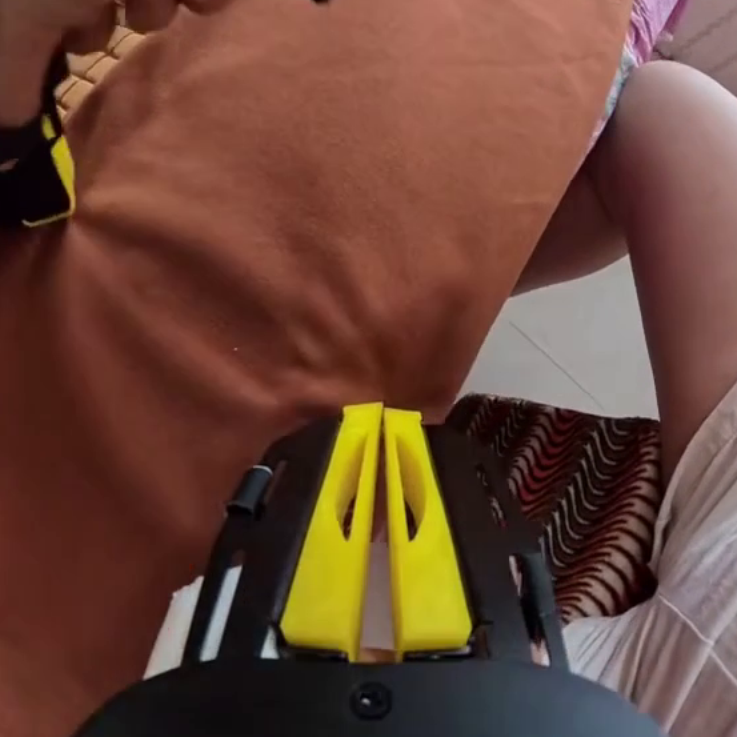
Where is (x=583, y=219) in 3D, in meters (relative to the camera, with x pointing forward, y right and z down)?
(0.401, 0.262, -0.191)

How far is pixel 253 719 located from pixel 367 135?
0.217 meters

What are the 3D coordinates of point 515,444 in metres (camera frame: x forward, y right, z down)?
(0.443, 0.185, 0.094)

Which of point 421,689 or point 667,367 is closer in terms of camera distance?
point 421,689

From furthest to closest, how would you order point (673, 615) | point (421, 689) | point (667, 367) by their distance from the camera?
point (667, 367), point (673, 615), point (421, 689)

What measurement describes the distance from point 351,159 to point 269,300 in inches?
3.23

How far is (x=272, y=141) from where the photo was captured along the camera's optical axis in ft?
0.548

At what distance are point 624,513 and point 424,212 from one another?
276 mm

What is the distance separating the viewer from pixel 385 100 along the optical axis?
6.79 inches

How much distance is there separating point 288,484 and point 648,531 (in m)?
0.295

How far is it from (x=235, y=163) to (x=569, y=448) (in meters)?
0.385

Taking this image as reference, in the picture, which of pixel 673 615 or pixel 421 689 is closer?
pixel 421 689

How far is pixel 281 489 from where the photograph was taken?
86mm

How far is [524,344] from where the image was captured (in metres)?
0.910

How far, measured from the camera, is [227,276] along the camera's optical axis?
16.1 centimetres

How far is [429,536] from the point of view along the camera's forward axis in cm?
7.6

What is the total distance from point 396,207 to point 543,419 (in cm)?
35.6

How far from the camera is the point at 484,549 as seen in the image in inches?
2.79

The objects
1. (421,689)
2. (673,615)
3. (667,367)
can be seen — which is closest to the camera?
(421,689)

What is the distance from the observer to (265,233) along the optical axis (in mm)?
166

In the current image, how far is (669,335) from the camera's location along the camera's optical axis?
0.785 feet

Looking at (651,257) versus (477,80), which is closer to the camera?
(477,80)

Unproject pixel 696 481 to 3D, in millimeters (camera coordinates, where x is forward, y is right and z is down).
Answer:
(191, 229, 74)
